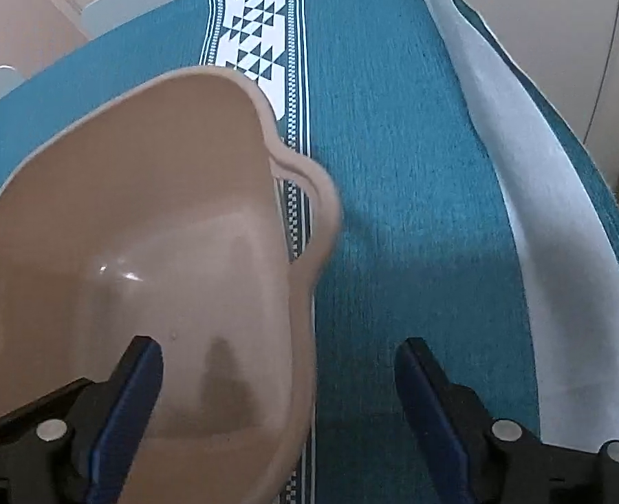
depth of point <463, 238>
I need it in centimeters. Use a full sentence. The depth of point <463, 238> is 14.4 cm.
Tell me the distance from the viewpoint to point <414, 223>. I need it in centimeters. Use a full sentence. Seen from the camera, point <414, 223> lies at a depth of 15.3 cm.
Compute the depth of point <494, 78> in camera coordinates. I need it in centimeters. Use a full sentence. The depth of point <494, 78> is 11.9 cm.
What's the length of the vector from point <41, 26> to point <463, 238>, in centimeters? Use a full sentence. Taking depth into account, point <41, 26> and point <463, 238> are 151.2 cm apart.
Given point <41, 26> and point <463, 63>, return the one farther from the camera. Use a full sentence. When point <41, 26> and point <463, 63> are compared by camera distance, the farther is point <41, 26>.
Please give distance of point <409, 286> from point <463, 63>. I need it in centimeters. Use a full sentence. Measured in 3D, the distance from point <409, 286> to point <463, 63> is 8.6 cm.
